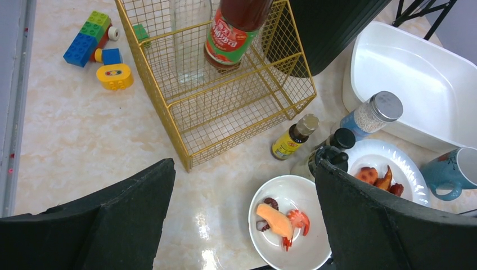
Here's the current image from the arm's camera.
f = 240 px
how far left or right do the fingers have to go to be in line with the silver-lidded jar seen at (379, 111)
right: 23.8 centimeters

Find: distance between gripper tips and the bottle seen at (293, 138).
approximately 28.0 centimeters

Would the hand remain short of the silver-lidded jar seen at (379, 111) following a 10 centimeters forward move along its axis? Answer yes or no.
yes

